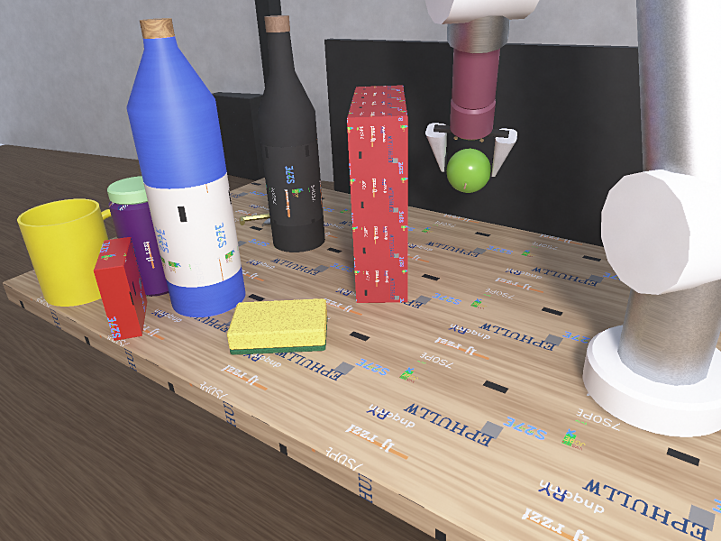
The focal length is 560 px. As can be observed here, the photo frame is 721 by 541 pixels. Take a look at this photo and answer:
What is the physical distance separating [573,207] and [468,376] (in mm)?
578

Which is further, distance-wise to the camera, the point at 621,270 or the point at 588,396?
the point at 588,396

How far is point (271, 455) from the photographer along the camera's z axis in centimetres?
145.4

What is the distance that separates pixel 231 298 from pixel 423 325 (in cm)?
22.5

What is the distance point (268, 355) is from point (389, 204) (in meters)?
0.204

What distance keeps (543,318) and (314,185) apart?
34.5cm

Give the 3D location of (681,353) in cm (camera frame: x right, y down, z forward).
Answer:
(25.3, 6.5, 44.0)

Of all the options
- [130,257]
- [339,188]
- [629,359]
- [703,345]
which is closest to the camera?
[703,345]

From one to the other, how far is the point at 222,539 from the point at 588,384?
1030mm

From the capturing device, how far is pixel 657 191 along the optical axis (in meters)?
0.393

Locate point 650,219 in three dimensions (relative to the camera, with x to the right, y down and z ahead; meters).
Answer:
(0.209, -0.037, 0.404)

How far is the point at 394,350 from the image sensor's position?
1.876 ft

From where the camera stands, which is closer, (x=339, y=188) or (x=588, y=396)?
(x=588, y=396)

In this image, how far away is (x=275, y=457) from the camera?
1448 mm

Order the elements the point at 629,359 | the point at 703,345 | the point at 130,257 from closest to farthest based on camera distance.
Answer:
1. the point at 703,345
2. the point at 629,359
3. the point at 130,257

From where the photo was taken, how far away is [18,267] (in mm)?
2516

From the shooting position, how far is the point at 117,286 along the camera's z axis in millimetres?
581

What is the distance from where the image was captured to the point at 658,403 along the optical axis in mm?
440

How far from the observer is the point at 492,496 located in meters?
0.408

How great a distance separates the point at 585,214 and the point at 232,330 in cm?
68.9

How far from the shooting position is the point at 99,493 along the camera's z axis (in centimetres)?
136.8

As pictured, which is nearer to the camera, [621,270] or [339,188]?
[621,270]

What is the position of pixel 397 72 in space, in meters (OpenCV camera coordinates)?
(0.073, -0.385, 1.088)
